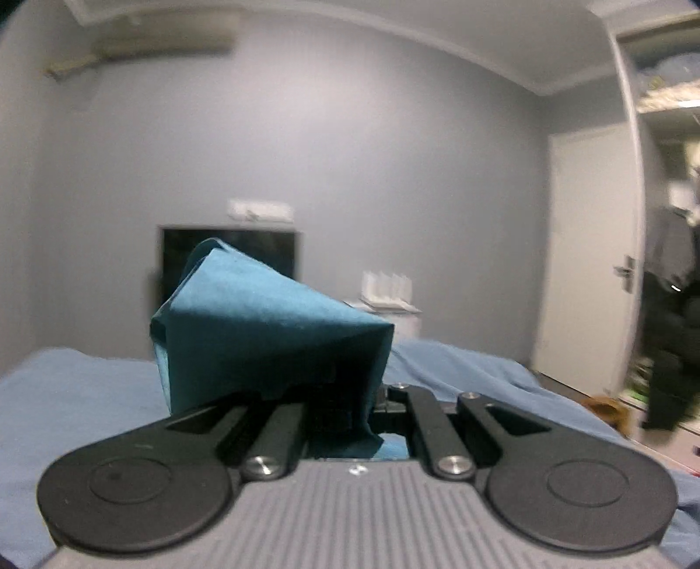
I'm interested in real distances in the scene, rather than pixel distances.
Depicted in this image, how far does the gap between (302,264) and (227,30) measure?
1.902 meters

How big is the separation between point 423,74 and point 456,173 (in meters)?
0.900

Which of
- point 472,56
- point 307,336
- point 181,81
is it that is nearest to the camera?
point 307,336

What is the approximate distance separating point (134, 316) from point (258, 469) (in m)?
2.295

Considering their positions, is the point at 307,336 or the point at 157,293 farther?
the point at 157,293

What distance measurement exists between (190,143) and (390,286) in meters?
1.709

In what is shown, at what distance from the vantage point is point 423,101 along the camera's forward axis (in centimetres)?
227.0

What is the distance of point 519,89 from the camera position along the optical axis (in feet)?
8.327

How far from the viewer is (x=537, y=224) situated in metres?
2.710

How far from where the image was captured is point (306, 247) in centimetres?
213.9

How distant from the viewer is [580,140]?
228.8cm

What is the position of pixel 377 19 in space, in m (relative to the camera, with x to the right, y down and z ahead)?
(0.192, -2.236, 2.038)

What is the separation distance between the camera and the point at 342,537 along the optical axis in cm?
4.3

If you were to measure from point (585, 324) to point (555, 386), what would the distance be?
0.620m

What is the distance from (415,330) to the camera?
6.910 ft

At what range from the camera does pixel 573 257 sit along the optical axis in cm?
246.5

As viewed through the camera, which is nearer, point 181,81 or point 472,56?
point 181,81

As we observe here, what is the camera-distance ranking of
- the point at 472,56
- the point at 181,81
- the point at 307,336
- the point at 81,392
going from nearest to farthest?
1. the point at 307,336
2. the point at 81,392
3. the point at 181,81
4. the point at 472,56

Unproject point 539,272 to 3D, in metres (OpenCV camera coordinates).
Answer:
(1.758, -0.166, 2.768)

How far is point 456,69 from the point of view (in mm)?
2328

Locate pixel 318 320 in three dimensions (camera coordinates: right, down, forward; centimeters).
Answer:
(-1.0, 0.8, 9.0)

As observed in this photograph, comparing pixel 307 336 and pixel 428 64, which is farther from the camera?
pixel 428 64

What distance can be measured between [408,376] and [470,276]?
176.3 cm
